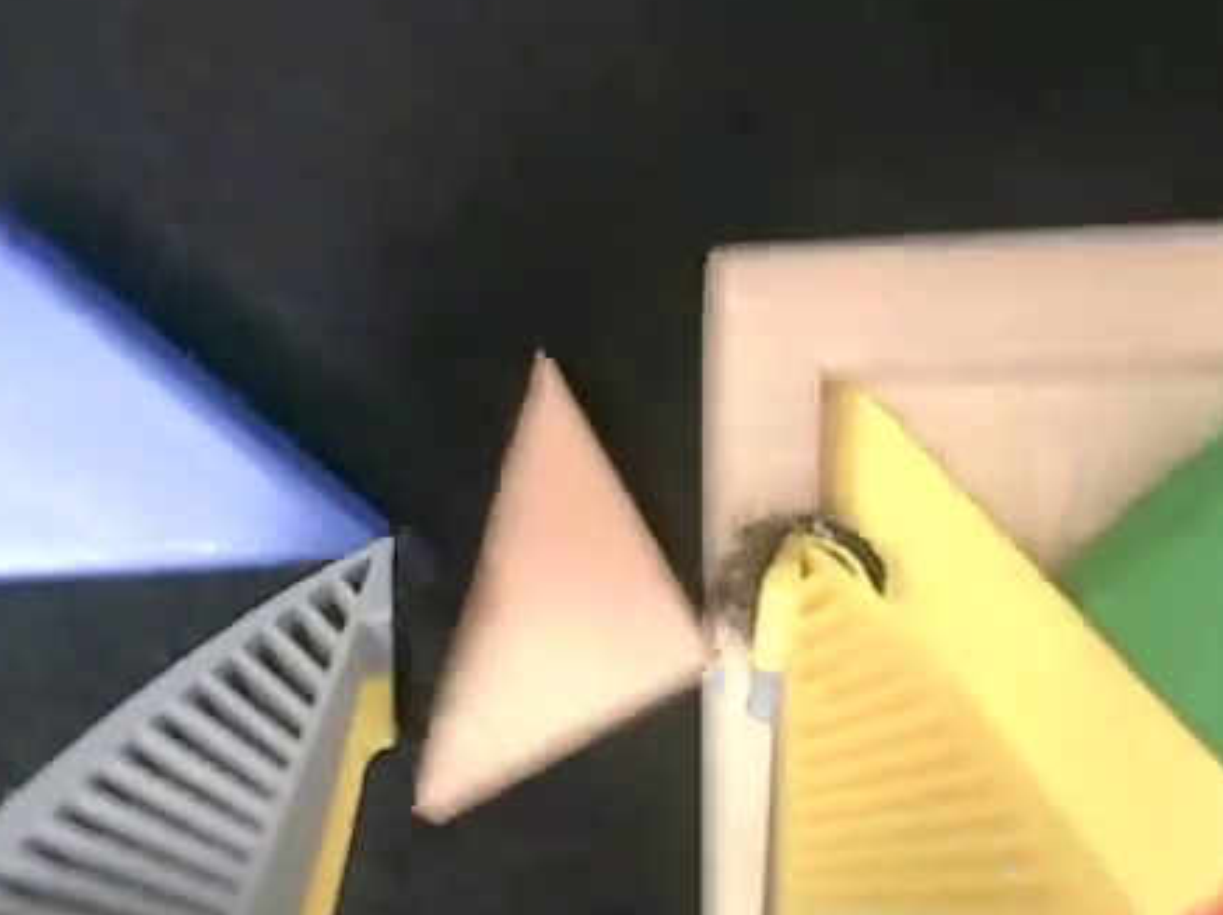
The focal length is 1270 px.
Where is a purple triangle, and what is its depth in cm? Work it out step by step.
Position in the image: (29, 432)
Endpoints: (20, 233), (40, 577)
Size in pixels = sqrt((40 - 20)^2 + (577 - 233)^2) = 345 px
Physical size ≈ 3.2 cm
Distance = focal length * physical size / size in pixels = 1270 * 3.2 / 345 = 11.8 cm
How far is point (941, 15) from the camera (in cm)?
10.7
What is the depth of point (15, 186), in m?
0.113
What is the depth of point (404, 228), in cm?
11.3
